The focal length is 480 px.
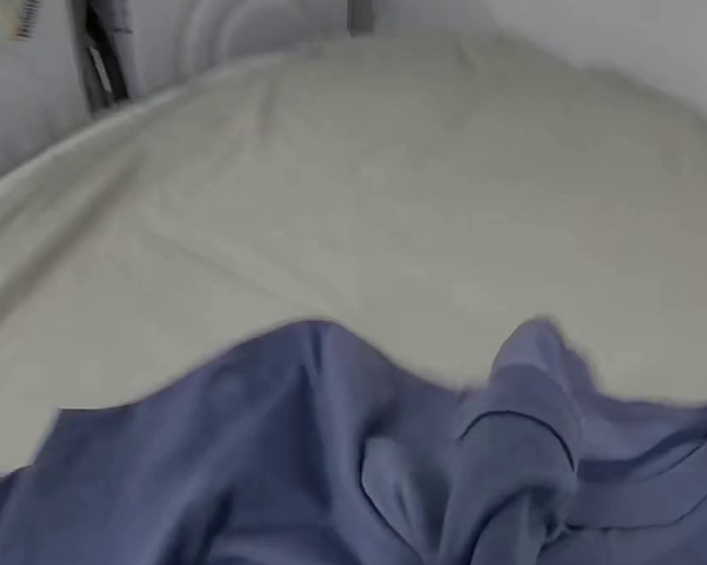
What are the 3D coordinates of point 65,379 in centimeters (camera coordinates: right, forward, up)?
(-17.4, 25.4, -4.7)

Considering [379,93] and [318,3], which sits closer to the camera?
[379,93]

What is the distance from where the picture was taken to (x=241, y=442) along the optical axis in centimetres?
19.4

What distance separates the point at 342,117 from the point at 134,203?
0.239m

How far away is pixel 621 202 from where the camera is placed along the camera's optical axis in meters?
0.367

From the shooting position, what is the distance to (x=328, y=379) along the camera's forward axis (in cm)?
21.5

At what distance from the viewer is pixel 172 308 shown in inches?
11.41

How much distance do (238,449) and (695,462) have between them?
205mm

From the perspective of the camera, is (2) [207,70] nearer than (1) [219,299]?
No

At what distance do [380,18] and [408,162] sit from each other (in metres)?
0.965

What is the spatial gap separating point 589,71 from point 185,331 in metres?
0.875

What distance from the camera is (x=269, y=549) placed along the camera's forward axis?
160 millimetres

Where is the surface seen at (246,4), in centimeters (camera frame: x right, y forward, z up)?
(-24.1, 87.1, 55.5)

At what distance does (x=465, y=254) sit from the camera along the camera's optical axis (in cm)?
30.9

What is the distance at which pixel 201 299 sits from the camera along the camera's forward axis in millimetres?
293

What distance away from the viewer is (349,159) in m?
0.429

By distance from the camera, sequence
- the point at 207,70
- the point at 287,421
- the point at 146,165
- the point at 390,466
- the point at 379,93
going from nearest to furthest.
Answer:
the point at 390,466, the point at 287,421, the point at 146,165, the point at 379,93, the point at 207,70

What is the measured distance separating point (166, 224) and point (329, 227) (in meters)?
0.134

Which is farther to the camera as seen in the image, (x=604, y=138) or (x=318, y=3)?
(x=318, y=3)

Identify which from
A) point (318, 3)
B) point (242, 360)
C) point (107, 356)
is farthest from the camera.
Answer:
point (318, 3)

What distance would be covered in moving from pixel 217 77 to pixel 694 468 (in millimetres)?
769

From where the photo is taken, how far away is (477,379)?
0.750 ft

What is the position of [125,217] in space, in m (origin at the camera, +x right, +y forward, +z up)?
(-0.196, 0.388, 0.060)
